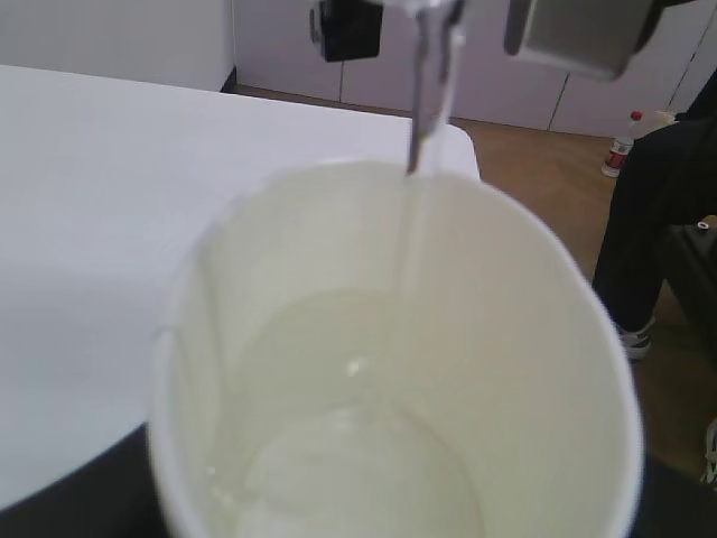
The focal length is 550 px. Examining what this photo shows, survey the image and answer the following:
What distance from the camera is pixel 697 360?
132.3 cm

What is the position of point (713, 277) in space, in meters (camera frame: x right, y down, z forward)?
(0.187, 0.014, 0.294)

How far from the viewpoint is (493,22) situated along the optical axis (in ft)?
6.445

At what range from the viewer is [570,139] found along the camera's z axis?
7.153 ft

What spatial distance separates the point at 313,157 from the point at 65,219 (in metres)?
0.177

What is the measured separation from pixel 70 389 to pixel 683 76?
2353 mm

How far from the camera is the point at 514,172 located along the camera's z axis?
192.6 centimetres

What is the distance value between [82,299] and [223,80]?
1764 mm

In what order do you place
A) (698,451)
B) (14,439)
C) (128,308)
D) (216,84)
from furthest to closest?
(216,84), (698,451), (128,308), (14,439)

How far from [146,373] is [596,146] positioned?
7.221ft

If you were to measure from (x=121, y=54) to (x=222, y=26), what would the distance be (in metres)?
0.791

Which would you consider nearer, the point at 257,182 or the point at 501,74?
the point at 257,182

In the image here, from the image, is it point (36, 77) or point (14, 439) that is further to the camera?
point (36, 77)

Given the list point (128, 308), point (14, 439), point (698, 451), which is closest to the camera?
point (14, 439)

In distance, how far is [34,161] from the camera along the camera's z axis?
37.8cm

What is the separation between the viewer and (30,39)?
80.7 cm

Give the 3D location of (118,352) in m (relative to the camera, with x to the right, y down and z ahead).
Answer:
(-0.115, 0.049, 0.266)

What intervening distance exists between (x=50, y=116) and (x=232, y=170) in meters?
0.154

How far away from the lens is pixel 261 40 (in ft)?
6.696

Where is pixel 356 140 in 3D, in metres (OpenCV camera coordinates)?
(-0.001, -0.091, 0.456)

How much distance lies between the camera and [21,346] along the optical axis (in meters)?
0.263

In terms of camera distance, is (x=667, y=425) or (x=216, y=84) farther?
(x=216, y=84)

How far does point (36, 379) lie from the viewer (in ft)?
0.821
